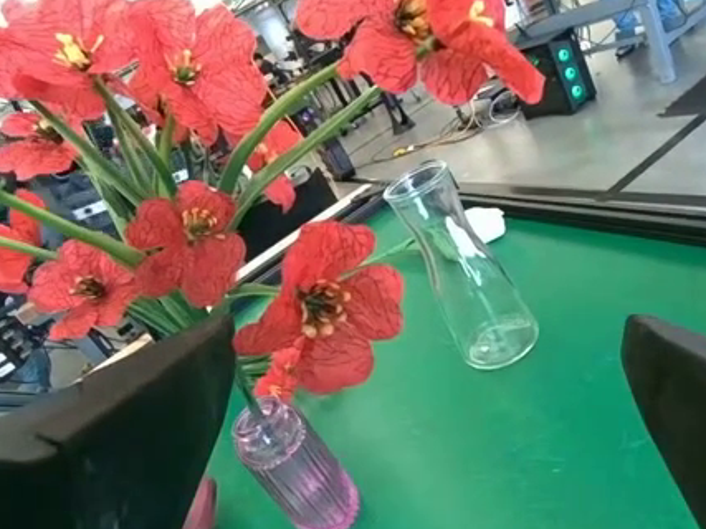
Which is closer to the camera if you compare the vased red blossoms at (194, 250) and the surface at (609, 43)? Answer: vased red blossoms at (194, 250)
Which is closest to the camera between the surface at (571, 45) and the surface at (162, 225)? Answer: surface at (162, 225)
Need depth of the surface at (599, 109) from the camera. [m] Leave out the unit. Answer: 2.95
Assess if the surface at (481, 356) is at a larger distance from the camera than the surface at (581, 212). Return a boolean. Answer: False
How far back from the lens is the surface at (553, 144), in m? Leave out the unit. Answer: 2.86
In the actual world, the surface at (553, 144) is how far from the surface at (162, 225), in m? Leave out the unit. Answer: 3.00
